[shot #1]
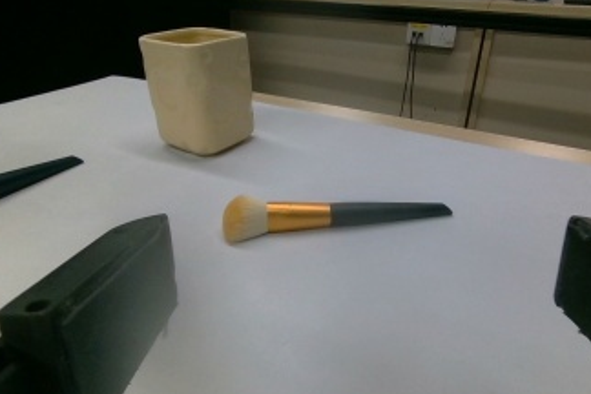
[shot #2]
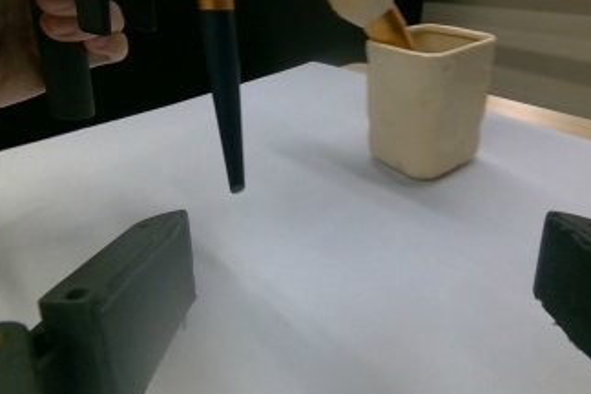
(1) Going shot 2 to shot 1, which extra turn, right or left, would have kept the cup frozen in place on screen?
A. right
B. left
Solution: B.
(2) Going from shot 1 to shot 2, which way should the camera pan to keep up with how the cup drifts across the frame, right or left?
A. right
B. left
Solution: A.
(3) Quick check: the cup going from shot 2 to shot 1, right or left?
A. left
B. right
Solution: A.
